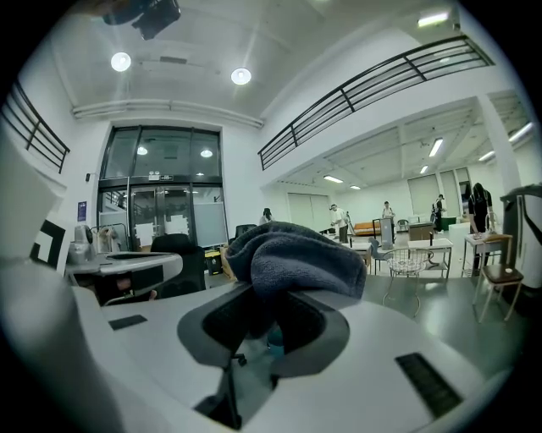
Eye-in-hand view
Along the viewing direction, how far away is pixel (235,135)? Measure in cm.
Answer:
~375.7 cm.
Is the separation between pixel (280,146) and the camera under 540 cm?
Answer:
Yes.
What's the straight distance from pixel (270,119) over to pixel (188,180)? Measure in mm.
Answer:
~3270 mm.
